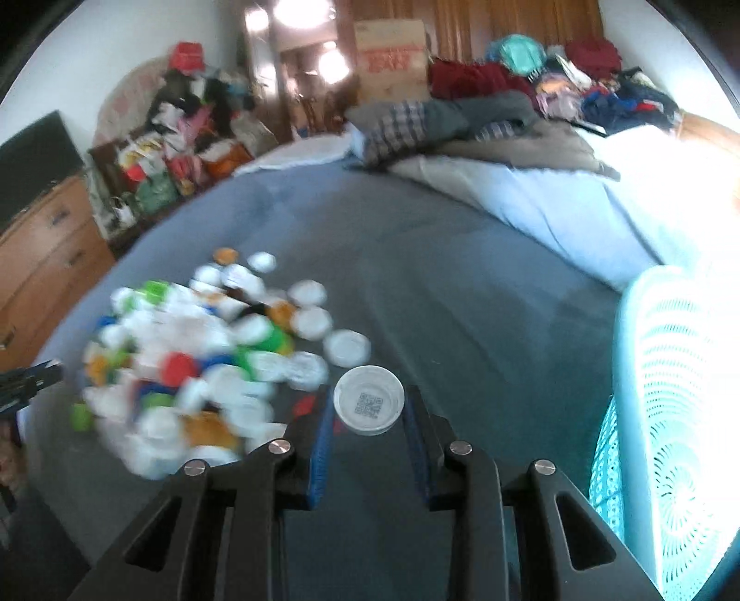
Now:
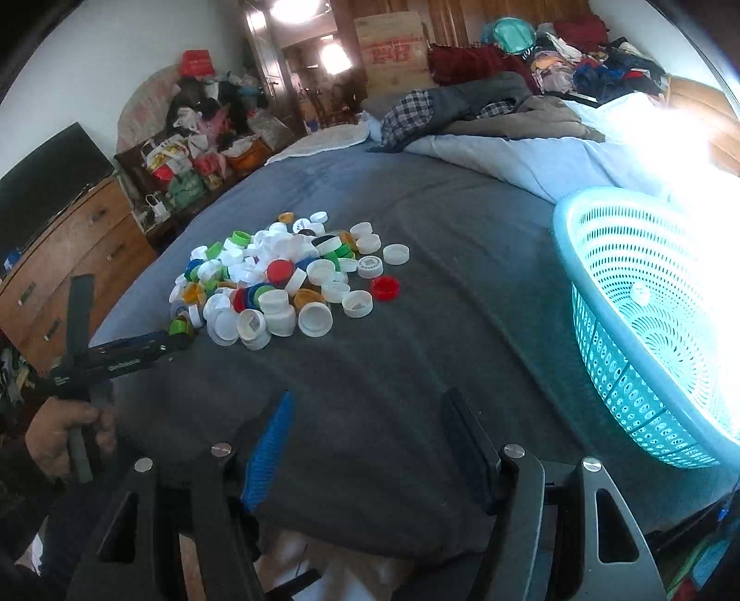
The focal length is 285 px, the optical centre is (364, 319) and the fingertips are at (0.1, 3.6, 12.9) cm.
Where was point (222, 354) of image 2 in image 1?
[109, 472]
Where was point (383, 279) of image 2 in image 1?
[320, 399]
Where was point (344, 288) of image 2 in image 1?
[258, 415]
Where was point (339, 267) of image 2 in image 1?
[257, 376]
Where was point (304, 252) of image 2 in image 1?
[210, 347]
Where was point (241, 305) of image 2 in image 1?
[133, 412]
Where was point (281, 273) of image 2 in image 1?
[179, 376]
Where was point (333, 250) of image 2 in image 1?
[258, 337]
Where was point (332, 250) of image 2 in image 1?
[256, 337]
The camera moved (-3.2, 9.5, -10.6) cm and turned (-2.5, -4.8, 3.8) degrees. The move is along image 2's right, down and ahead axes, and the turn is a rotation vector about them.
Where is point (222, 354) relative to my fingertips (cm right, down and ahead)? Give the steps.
Same point in image 1: (109, 472)
Lens distortion: too large to triangulate
Estimated depth ≈ 27.5 cm
Right of the camera ≈ -15.2 cm
Down from the camera ≈ 3.7 cm
From the fingertips = (right, down, depth) - fingertips = (-15.2, 3.7, 27.5) - (0.1, 3.6, 12.9) = (-15.3, 0.1, 14.6) cm
If I closed now, would that point be between the fingertips? no
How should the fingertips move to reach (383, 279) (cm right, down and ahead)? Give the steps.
Same point in image 1: (320, 399)
Lens distortion: small
Corrected for the turn = (320, 399) rotated by (2.5, 4.8, -3.8) degrees = (349, 387)
Disparity in y = 387 - 279 = 108 px
Pixels from centre = 387 - 319 = 68 px
Depth = (focal length * move down - pixels from centre * move ahead) / disparity = (285 * 9.5 - 68 * (-10.6)) / 108 = (2707.5 - (-720.8)) / 108 = 3428.3 / 108 = 31.7 cm
Right of the camera = (x - centre x) * depth / focal length = (383 - 364) * 31.7 / 285 = 2.1 cm
Down from the camera = (y - centre y) * depth / focal length = (279 - 319) * 31.7 / 285 = -4.4 cm
From the fingertips = (right, down, depth) - fingertips = (2.1, -4.4, 31.7) - (0.1, 3.6, 12.9) = (2.0, -8.0, 18.8) cm
If I closed now, would that point be between the fingertips? no
